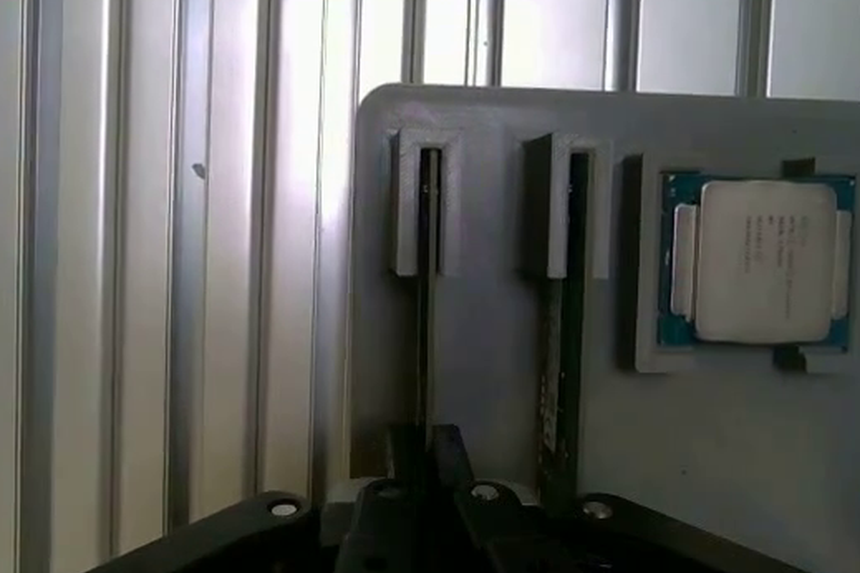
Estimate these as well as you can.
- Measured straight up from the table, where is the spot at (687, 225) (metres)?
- 0.021 m
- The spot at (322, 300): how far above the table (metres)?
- 0.000 m
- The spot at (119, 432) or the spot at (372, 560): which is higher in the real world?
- the spot at (372, 560)
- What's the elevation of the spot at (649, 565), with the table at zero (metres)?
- 0.094 m
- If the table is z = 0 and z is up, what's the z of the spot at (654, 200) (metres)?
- 0.018 m
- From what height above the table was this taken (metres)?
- 0.183 m
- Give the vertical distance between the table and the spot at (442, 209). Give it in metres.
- 0.031 m
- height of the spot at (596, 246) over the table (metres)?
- 0.031 m
